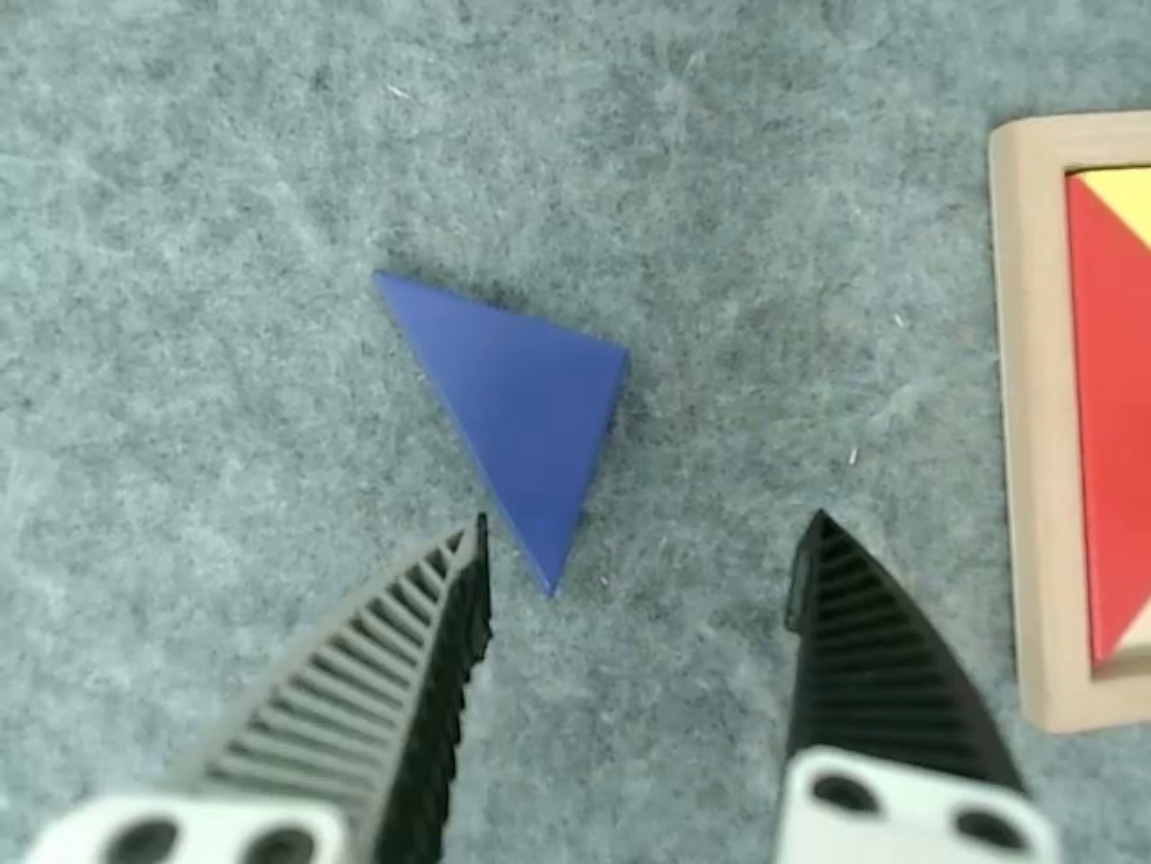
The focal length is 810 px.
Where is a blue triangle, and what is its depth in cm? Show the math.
Pixel: (513, 396)
Edge pixels: (462, 434), (620, 348)
Size in pixels = sqrt((620 - 462)**2 + (434 - 348)**2) = 180 px
Real size ~ 3.3 cm
Distance from the camera = focal length * real size / size in pixels = 810 * 3.3 / 180 = 14.8 cm
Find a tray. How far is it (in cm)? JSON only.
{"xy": [1022, 360], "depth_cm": 16.3}
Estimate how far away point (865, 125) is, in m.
0.163
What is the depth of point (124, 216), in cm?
14.8
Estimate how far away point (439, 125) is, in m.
0.153
